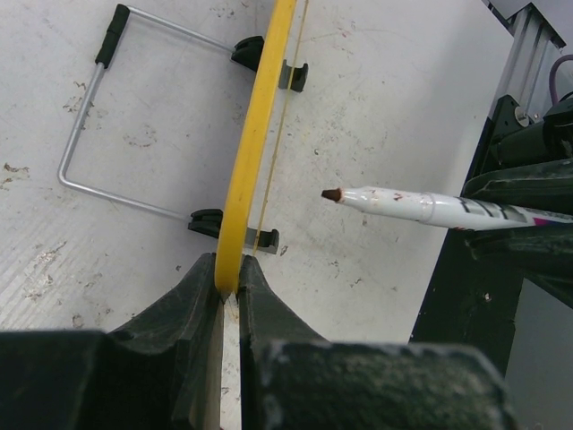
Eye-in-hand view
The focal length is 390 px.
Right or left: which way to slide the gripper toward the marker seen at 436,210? Right
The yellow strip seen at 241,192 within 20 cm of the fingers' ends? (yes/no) Yes
